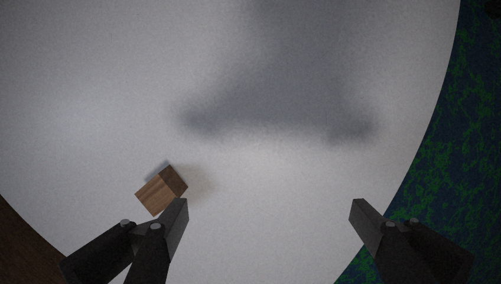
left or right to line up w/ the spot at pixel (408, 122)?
Right for the spot at pixel (408, 122).
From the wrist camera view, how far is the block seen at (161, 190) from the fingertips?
4.9 inches in a straight line.
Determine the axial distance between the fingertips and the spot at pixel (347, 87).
3.7 inches more.
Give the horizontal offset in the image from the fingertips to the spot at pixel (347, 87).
From here, 3.0 inches right.
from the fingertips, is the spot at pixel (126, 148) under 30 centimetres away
yes
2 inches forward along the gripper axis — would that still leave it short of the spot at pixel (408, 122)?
yes
